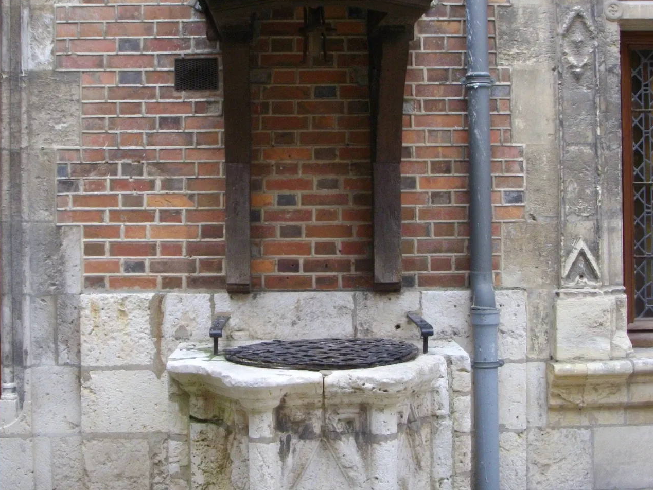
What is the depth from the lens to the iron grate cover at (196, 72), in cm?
541.2
